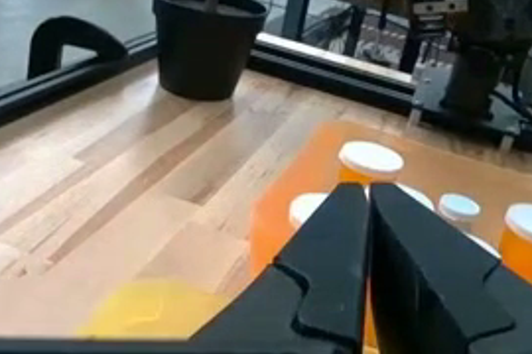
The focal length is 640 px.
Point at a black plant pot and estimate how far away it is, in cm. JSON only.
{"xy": [205, 40], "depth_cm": 64.8}
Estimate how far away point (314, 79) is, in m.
0.804
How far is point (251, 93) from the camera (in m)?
0.738
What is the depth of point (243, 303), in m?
0.065
